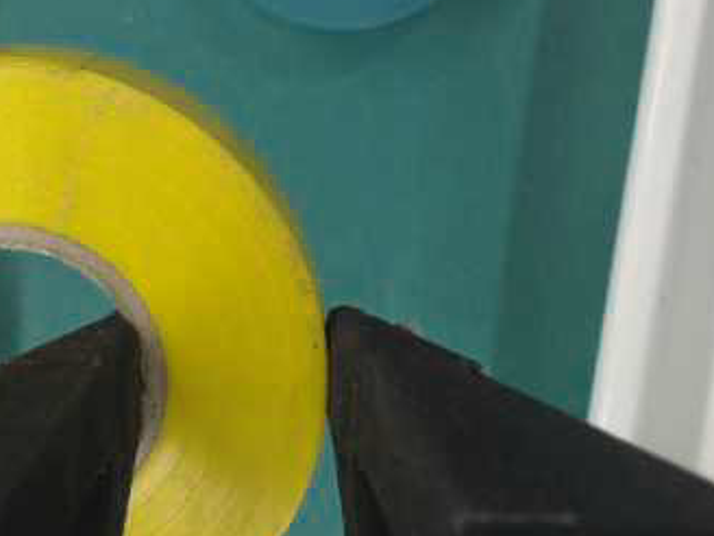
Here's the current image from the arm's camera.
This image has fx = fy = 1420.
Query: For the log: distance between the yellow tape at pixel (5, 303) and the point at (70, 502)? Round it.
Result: Estimated: 8 in.
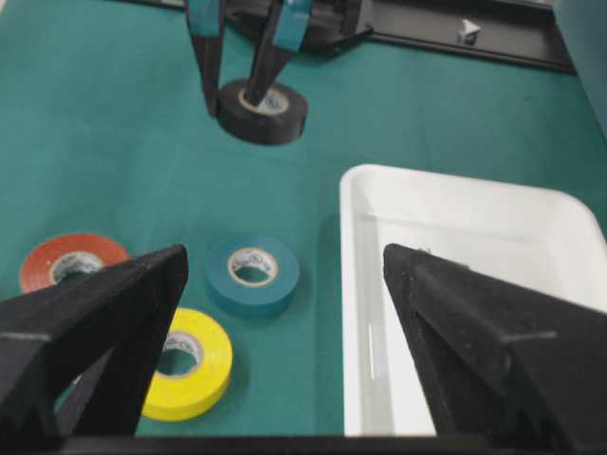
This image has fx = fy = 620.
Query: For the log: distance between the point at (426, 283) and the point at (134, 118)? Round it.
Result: Estimated: 20 in.
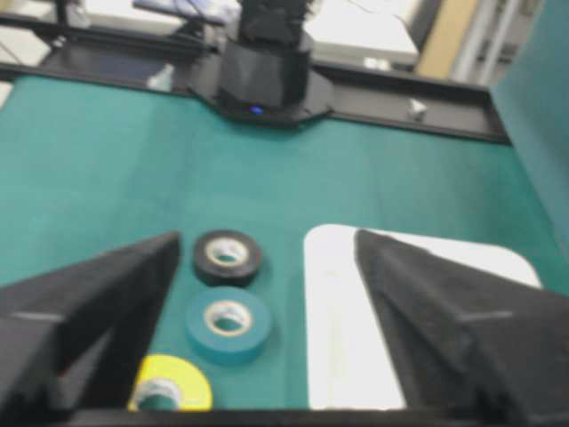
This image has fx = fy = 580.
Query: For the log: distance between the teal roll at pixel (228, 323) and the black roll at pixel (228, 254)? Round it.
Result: Estimated: 3 in.
